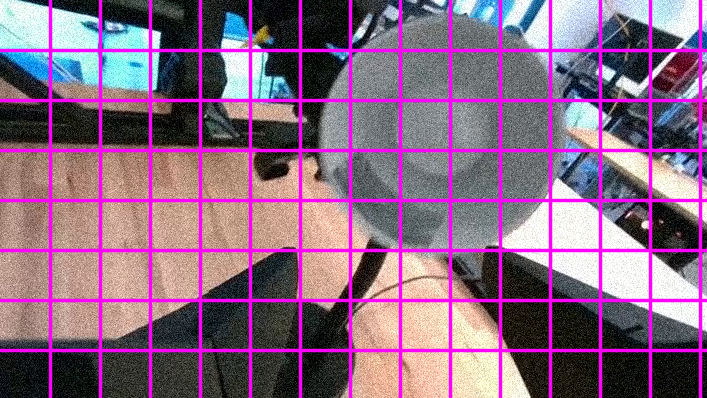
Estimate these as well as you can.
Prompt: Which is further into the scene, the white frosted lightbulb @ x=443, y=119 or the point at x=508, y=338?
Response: The white frosted lightbulb @ x=443, y=119

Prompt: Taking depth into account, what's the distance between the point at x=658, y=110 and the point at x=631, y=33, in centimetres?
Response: 65.4 centimeters

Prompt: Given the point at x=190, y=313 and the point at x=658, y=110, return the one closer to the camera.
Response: The point at x=190, y=313

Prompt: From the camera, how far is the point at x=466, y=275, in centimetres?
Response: 62.7 centimeters

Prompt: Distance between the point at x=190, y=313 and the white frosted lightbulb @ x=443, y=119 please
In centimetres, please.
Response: 19.1 centimeters

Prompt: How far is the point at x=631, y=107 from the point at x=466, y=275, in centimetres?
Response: 286.5 centimeters

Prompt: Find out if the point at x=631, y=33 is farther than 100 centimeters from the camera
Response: Yes

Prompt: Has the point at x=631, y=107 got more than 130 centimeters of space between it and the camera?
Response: Yes

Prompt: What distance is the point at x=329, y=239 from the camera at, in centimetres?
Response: 58.3 centimeters

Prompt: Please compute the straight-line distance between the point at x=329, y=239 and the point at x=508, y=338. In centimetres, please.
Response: 49.9 centimeters

